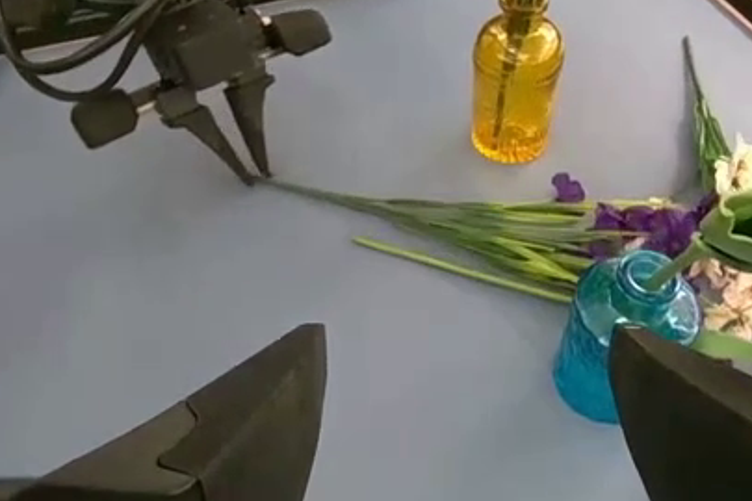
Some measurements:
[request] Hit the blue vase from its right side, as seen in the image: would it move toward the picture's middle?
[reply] Yes
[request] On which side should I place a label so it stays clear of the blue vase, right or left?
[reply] Left
